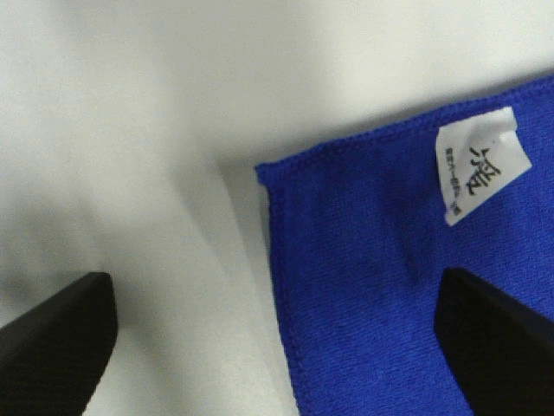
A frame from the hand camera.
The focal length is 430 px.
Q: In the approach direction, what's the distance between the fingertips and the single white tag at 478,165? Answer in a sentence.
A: Along the tool axis, the single white tag at 478,165 sits beyond the tool tip by 14 mm.
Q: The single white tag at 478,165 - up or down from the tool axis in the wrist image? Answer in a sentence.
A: To be aimed dead at the single white tag at 478,165, I should move in my camera view up.
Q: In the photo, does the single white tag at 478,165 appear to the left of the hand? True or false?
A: false
